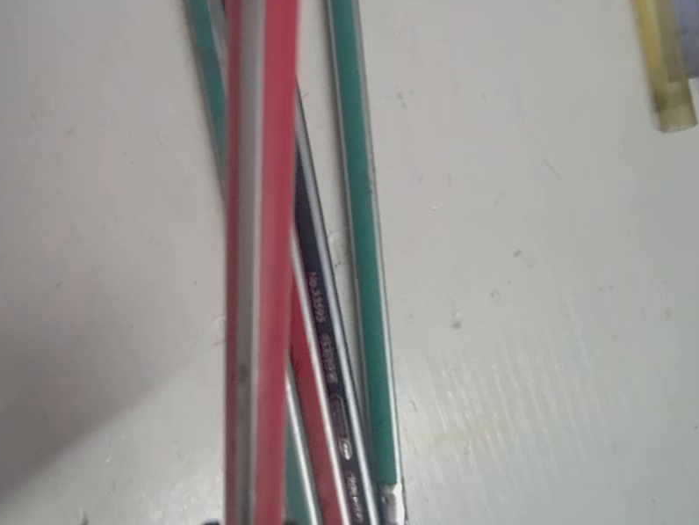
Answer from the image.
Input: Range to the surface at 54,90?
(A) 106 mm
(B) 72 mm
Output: (A)
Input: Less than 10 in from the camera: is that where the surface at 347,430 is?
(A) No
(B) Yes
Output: (B)
